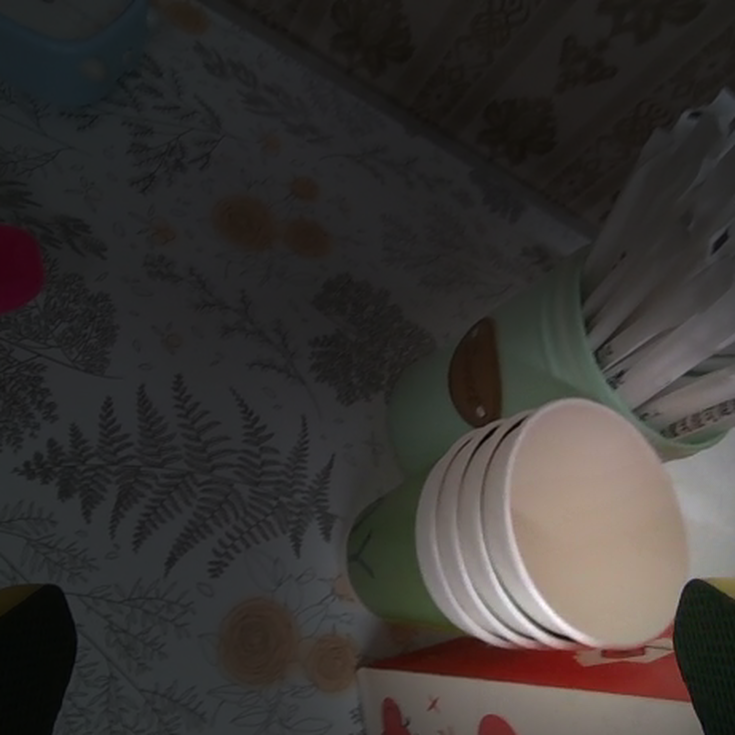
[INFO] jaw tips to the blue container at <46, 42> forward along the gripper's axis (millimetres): 283
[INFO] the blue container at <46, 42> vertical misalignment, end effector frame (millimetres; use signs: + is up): +91
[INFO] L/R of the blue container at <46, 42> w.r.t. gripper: left
